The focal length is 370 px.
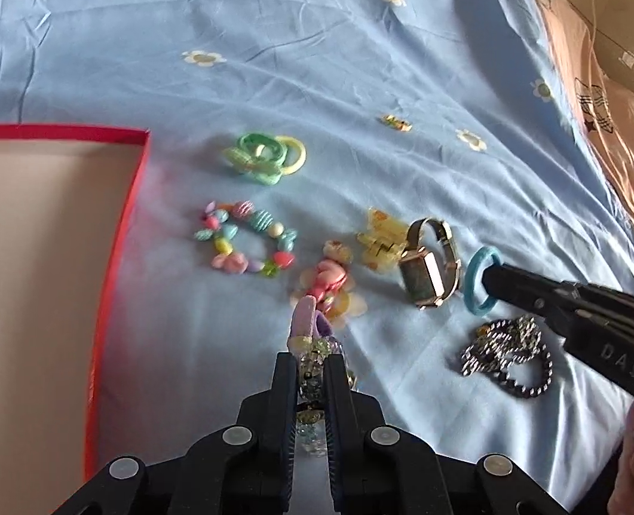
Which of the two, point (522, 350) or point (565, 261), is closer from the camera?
point (522, 350)

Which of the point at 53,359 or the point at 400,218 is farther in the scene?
the point at 400,218

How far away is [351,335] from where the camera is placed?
214mm

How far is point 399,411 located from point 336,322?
64 mm

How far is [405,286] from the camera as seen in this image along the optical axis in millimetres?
247

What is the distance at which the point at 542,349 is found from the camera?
241mm

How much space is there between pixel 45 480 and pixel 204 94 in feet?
1.098

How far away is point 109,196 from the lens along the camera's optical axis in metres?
0.225

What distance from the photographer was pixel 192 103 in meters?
0.296

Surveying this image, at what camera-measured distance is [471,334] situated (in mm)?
238

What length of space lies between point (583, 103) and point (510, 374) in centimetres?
102.0

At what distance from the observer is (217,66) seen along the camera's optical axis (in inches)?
14.20

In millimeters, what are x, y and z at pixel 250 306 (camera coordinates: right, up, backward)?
(-38, -28, -208)

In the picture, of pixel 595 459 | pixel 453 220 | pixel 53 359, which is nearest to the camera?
pixel 53 359

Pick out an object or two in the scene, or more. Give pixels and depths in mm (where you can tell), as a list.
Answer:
- clear bead bracelet [308, 324]
- pastel bead bracelet [244, 238]
- pink clip [325, 282]: 224 mm
- peach blanket [618, 117]
- gold watch [426, 267]: 234 mm
- yellow clip [378, 236]: 254 mm

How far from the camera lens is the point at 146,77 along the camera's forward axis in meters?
0.313

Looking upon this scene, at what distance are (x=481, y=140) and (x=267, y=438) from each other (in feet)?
1.609

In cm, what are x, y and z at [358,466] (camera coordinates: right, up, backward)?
(0.9, -4.5, -7.0)
